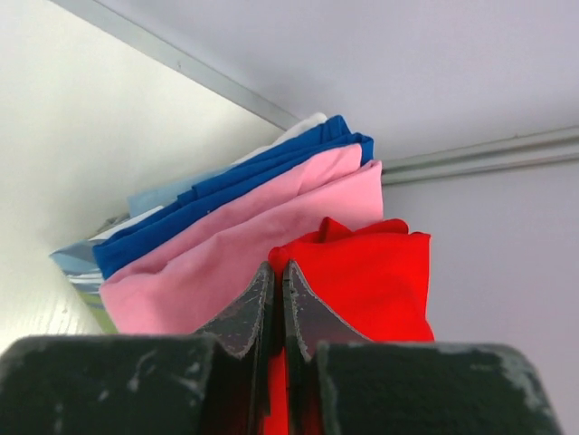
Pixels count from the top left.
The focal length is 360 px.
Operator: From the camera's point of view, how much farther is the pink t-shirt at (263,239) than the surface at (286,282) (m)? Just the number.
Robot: 0.115
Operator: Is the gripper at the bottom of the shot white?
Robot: No, the gripper is black or dark grey.
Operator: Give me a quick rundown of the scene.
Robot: A dark two-fingered gripper reaches in from the bottom edge towards a row of folded fabric. The fabric is red, pink and blue, with some paler pieces towards the far end. Around it are plain pale surfaces with a metallic-looking strip.
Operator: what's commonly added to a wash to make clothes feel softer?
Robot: Fabric softener
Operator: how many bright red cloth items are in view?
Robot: Just one
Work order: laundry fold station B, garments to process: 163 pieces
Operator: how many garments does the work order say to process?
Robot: The work order lists 163 pieces.
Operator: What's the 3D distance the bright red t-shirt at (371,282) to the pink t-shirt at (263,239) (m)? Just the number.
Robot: 0.079
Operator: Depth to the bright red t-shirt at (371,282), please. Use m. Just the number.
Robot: 0.241
